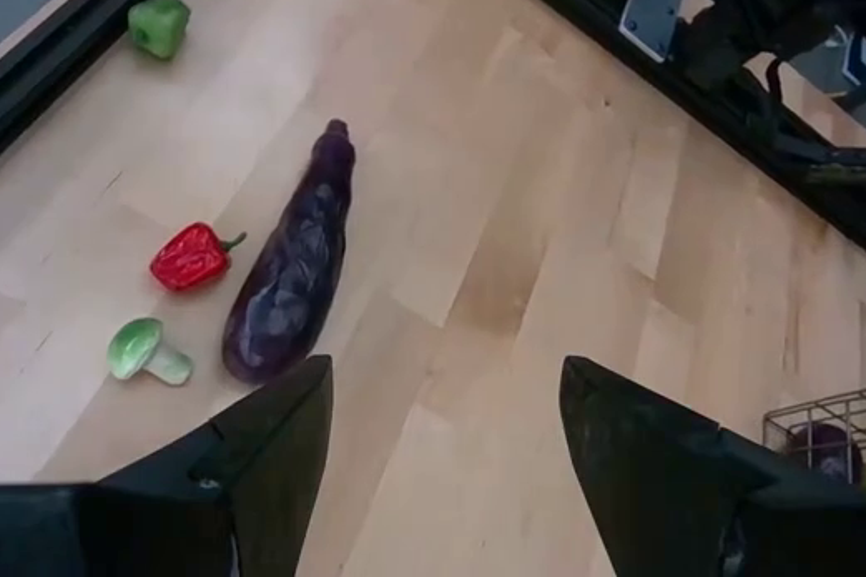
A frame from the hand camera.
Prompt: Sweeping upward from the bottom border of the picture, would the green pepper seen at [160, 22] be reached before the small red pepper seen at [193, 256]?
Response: no

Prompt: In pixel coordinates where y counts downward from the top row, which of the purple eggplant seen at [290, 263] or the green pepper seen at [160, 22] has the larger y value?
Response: the purple eggplant

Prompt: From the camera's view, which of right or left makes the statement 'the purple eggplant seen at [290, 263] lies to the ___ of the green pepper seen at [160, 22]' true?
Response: right

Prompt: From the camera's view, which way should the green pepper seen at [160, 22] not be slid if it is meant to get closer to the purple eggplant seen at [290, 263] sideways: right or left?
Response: left

